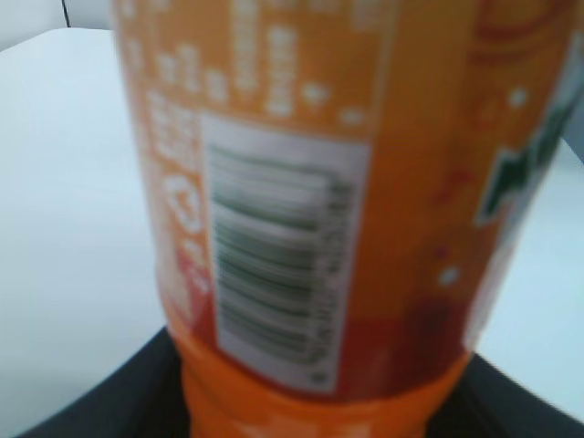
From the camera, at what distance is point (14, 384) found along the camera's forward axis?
0.189 m

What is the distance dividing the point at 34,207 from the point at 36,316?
87mm

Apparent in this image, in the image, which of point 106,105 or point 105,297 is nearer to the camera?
point 105,297

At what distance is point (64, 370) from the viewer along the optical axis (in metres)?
0.196

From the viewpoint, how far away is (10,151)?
0.318 metres

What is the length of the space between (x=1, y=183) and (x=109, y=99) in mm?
136

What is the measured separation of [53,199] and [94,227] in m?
0.040

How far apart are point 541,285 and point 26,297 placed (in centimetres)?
26.8

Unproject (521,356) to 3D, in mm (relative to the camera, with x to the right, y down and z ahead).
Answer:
(103, 68, 206)

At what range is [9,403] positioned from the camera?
18.2 centimetres

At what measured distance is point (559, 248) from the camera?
272mm

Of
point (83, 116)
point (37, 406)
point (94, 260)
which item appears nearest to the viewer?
point (37, 406)

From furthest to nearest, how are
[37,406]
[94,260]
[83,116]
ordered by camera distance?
[83,116]
[94,260]
[37,406]

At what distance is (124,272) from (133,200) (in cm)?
6.5

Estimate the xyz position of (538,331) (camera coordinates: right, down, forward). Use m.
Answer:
(0.118, 0.061, 0.219)

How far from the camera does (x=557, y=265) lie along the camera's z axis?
0.854 ft

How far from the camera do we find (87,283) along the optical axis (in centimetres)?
23.5

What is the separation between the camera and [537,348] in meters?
0.211

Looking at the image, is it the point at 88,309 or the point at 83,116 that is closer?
the point at 88,309

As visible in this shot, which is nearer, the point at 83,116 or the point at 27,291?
the point at 27,291

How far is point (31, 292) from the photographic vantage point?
227mm

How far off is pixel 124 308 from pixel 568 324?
221 mm

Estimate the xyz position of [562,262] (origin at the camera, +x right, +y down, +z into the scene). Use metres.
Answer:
(0.156, 0.032, 0.263)
